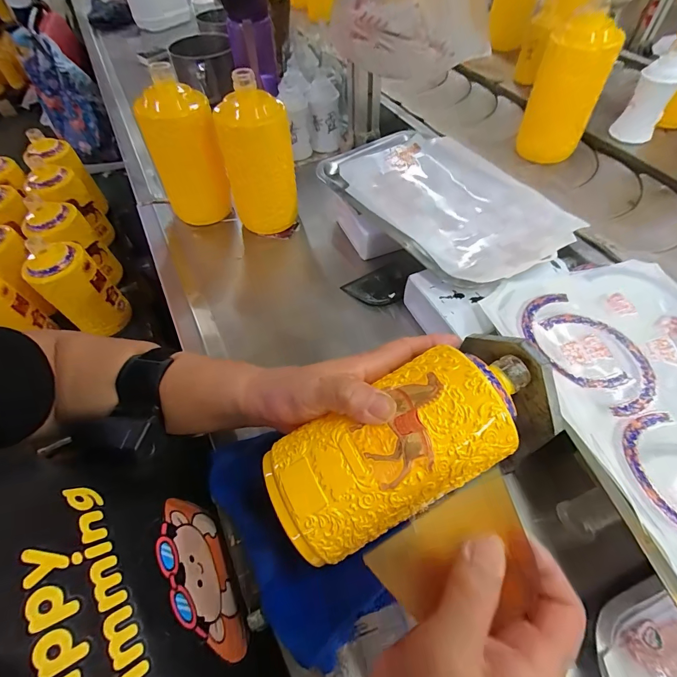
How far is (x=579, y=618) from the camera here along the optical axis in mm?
175

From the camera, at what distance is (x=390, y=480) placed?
21.7 cm

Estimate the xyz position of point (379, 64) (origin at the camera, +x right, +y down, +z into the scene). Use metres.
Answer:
(0.056, -0.378, 0.506)

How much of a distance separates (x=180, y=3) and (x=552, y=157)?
1.104 metres

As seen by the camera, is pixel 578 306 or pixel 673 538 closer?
pixel 673 538

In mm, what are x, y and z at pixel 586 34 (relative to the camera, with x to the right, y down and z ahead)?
(301, -369, 445)

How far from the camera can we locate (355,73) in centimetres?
53.9

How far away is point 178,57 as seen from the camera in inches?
26.27

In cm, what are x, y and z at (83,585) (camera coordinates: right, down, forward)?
(-13.4, 12.9, 19.2)

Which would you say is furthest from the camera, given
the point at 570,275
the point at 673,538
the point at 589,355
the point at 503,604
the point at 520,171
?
the point at 520,171

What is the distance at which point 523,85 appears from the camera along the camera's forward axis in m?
0.693

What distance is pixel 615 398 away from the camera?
325 millimetres

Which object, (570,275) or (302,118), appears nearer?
(570,275)

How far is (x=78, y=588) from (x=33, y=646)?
2.7 cm

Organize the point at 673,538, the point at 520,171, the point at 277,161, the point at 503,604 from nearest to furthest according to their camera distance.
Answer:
the point at 503,604, the point at 673,538, the point at 277,161, the point at 520,171

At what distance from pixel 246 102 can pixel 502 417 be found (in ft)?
1.367

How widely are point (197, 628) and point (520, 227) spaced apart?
500mm

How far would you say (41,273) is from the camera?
0.516 metres

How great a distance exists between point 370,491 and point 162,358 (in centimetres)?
20.3

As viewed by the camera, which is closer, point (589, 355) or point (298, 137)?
point (589, 355)

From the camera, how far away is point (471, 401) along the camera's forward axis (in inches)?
8.80

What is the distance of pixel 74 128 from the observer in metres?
0.943

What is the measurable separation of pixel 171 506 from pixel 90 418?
95mm
